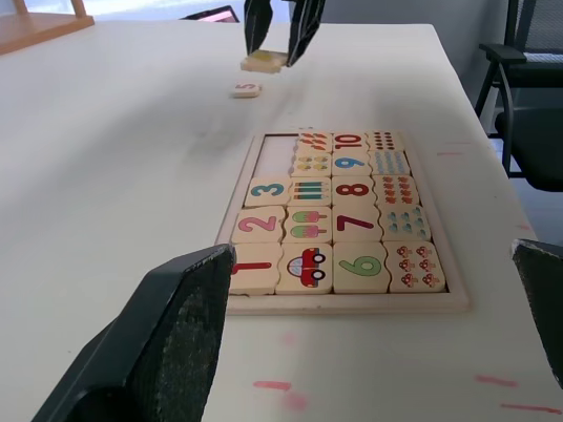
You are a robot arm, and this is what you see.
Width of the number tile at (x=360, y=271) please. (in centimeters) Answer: 2.7 centimeters
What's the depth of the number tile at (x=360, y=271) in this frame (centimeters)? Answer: 21.2 centimeters
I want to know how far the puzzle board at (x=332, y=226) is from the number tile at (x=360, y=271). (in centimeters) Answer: 4.0 centimeters
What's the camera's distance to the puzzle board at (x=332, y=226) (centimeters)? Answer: 24.2 centimeters
